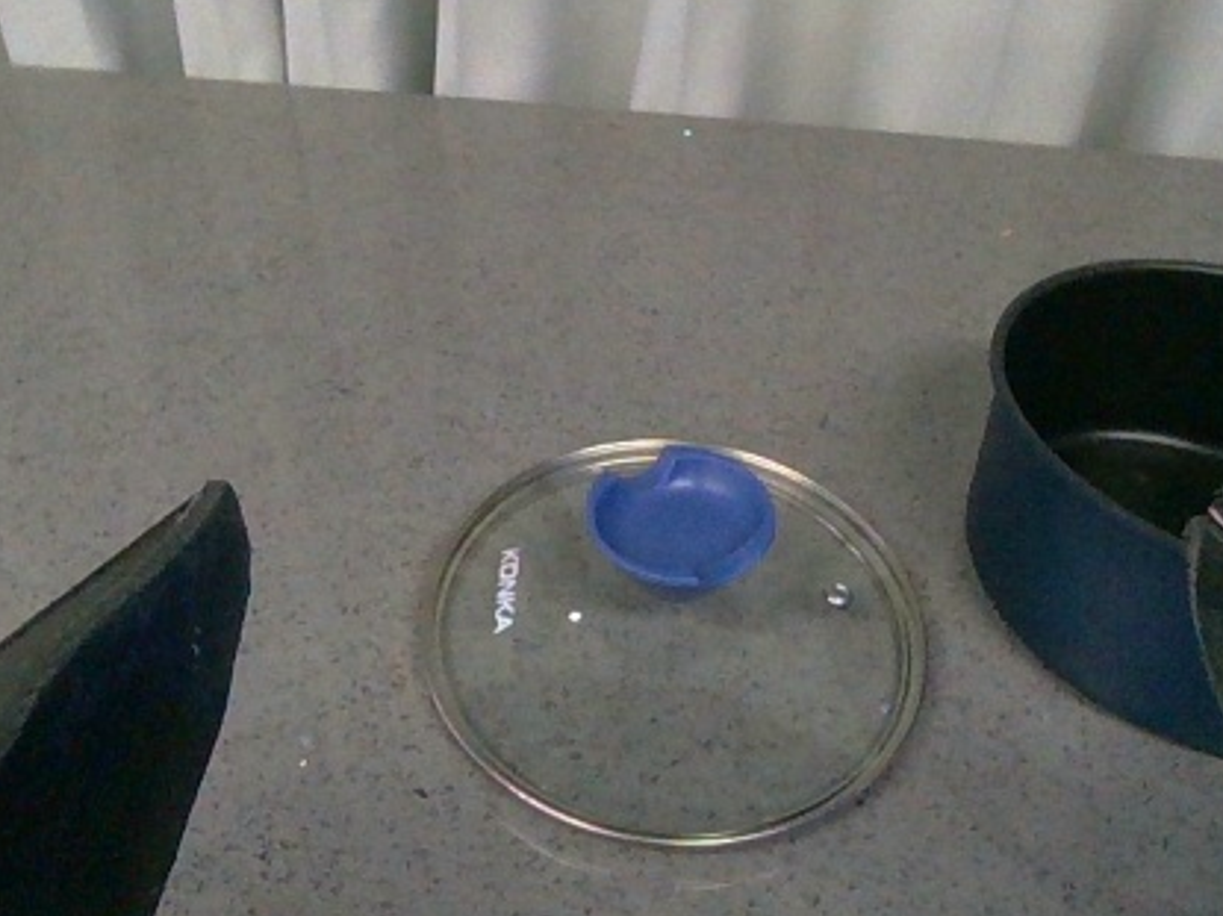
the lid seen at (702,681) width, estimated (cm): 16.5
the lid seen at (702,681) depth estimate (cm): 38.1
